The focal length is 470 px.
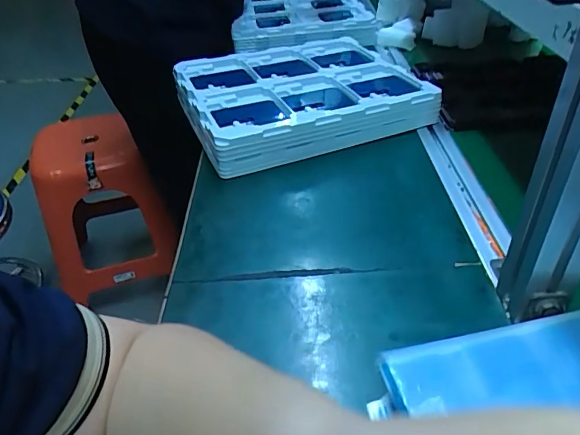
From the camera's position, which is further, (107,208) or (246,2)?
(107,208)

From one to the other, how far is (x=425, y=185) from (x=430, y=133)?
0.416 ft

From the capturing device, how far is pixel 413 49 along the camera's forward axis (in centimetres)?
90.9

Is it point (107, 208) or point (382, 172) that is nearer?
point (382, 172)

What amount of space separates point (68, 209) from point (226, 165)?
0.75 m

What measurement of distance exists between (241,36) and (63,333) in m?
0.79

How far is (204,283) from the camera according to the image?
0.44 meters

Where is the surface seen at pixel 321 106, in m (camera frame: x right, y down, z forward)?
(0.042, -0.151, 0.635)

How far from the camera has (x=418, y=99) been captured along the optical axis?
62.2 cm

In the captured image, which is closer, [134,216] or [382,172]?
[382,172]

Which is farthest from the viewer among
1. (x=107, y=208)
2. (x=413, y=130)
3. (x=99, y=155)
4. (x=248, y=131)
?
(x=107, y=208)

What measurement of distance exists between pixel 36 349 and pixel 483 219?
44.3cm

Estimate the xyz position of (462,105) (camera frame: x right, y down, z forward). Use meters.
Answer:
(0.245, -0.158, 0.660)

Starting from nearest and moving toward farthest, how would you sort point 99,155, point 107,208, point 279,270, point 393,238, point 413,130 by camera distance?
point 279,270 → point 393,238 → point 413,130 → point 99,155 → point 107,208

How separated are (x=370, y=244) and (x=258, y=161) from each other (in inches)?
7.31

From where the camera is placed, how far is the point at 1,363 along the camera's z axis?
207 millimetres

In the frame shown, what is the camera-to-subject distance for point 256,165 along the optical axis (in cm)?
58.4

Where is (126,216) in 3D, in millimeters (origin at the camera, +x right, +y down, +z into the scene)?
(-522, -3, 1488)

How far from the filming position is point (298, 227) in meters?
0.50

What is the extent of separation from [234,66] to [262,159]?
255mm

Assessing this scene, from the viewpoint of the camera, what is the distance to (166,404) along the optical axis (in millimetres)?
215

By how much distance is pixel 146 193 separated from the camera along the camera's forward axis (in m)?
1.20

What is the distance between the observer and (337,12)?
954 mm
